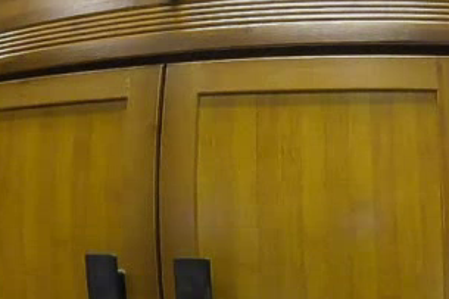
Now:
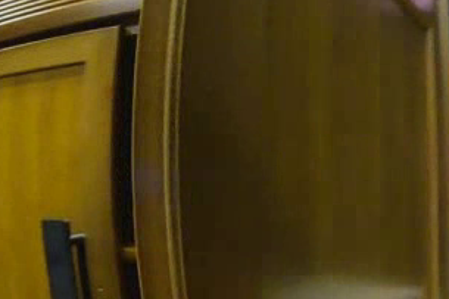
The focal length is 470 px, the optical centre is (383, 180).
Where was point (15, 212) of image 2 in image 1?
[42, 246]
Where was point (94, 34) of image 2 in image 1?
[138, 71]
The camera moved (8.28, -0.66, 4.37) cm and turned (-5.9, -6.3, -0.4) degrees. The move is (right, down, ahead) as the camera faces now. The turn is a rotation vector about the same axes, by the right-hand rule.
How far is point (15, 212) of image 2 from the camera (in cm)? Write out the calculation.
In image 1: (42, 246)
Lens distortion: too large to triangulate
Depth by eye ≈ 37.7 cm
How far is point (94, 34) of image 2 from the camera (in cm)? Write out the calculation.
In image 1: (138, 71)
Lens distortion: too large to triangulate
Depth by eye ≈ 37.1 cm
